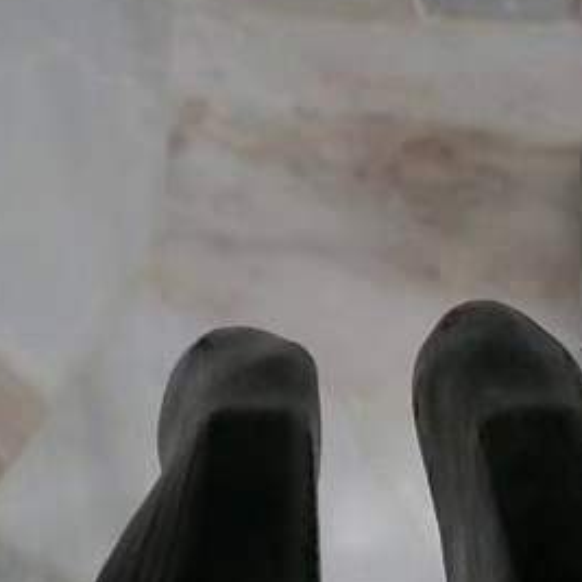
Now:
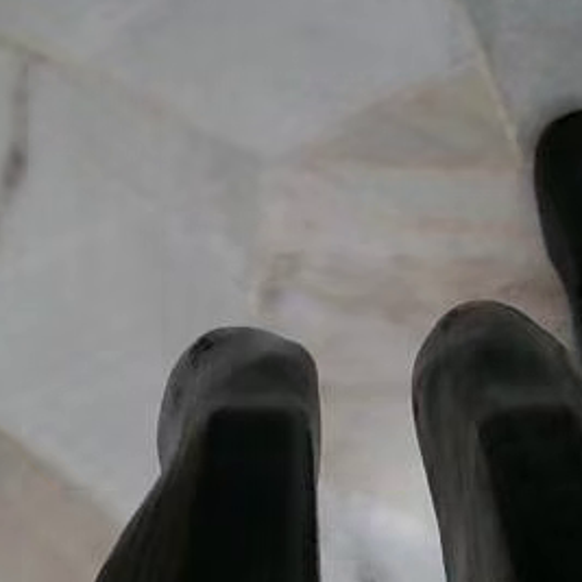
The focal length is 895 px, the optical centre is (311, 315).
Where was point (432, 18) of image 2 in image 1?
out of view
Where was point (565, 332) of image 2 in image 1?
[457, 194]
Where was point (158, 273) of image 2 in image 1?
[66, 115]
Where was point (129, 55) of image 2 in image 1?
out of view
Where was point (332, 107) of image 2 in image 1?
out of view
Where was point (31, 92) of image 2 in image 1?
out of view
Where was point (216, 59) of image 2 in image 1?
out of view
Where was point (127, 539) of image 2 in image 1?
on the gripper
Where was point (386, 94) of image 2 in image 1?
out of view
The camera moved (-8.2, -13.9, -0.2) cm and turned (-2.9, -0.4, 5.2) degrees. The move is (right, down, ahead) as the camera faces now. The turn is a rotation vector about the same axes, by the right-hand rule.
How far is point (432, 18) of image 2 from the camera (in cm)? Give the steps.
Same point in image 1: out of view, so can't triangulate
Depth by eye ≈ 59.5 cm
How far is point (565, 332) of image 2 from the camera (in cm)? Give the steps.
Same point in image 1: (457, 194)
Lens distortion: small
Corrected for the turn = (457, 194) rotated by (2.9, 0.4, -5.2) degrees = (451, 134)
Shift in y = 134 − 332 = -198 px
Pixels from centre = 134 − 315 = -181 px
Depth = (focal length × move down − pixels from centre × move ahead) ÷ shift = (895 × (-13.9) − (-181) × (-0.2)) ÷ (-198) = (-12440.5 − 36.2) ÷ (-198) = -12476.7 ÷ (-198) = 63.0 cm
